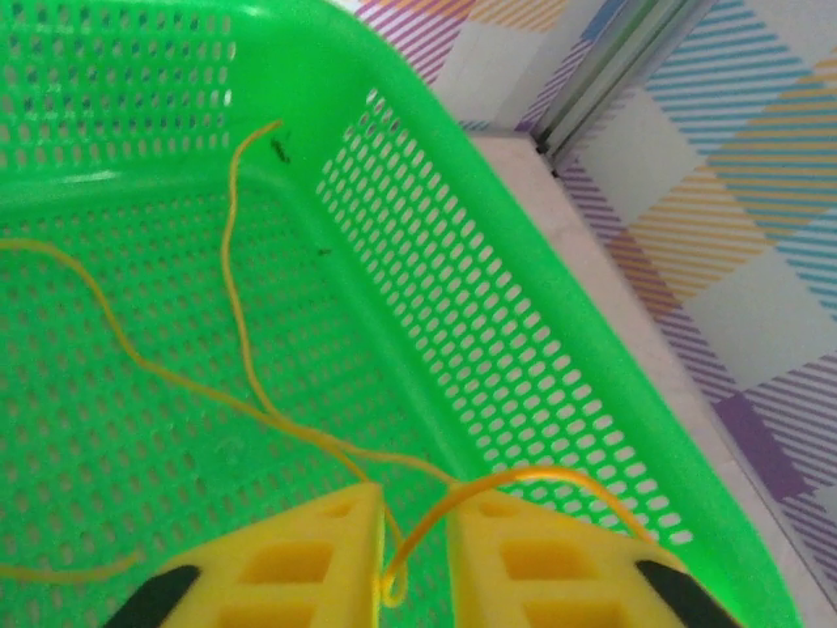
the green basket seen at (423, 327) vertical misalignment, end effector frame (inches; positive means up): -1.9
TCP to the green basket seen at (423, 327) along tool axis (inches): 6.5
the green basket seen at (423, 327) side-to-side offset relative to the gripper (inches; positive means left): -0.2
